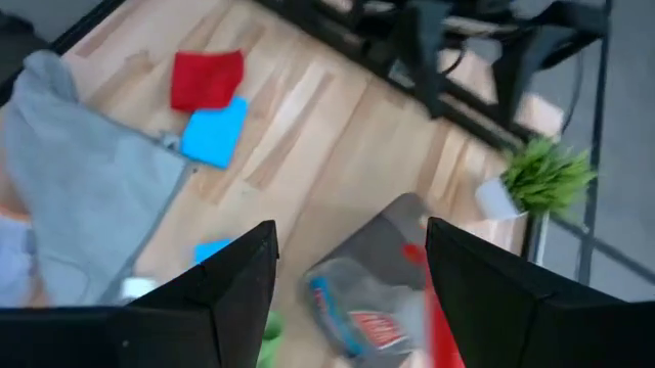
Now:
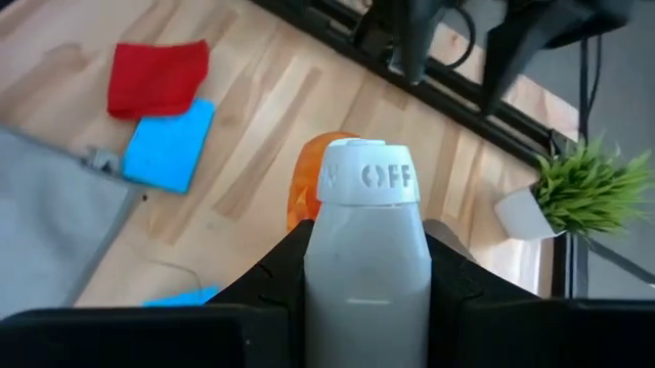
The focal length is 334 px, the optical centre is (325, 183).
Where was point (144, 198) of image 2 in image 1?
[195, 171]
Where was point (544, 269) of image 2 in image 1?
[514, 245]
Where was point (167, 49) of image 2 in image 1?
[212, 56]
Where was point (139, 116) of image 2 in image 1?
[193, 108]
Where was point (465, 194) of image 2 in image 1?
[449, 180]
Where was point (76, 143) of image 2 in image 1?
[149, 128]
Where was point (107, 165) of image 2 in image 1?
[172, 144]
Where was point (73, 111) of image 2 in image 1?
[145, 104]
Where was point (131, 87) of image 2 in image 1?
[187, 86]
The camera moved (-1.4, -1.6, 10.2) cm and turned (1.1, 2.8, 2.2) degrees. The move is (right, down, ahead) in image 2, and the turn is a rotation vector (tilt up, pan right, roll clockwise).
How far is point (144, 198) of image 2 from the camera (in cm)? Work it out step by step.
In image 1: (195, 171)
Lens distortion: small
Without the rotation = (195, 171) rotated by (-1.1, -2.8, -2.2) degrees = (176, 183)
Disparity in x = 176 - 144 = 32 px
Pixels from centre = 176 - 325 = -149 px
Depth = (focal length * move right - pixels from centre * move ahead) / disparity = (334 * (-1.4) - (-149) * 10.2) / 32 = (-467.6 - (-1519.8)) / 32 = 1052.2 / 32 = 32.9 cm
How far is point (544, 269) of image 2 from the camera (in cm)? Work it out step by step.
In image 1: (514, 245)
Lens distortion: small
Without the rotation = (514, 245) rotated by (-1.1, -2.8, -2.2) degrees = (496, 243)
Disparity in x = 496 - 544 = -48 px
Pixels from centre = 496 - 325 = 171 px
Depth = (focal length * move right - pixels from centre * move ahead) / disparity = (334 * (-1.4) - 171 * 10.2) / (-48) = (-467.6 - 1744.2) / (-48) = -2211.8 / (-48) = 46.1 cm
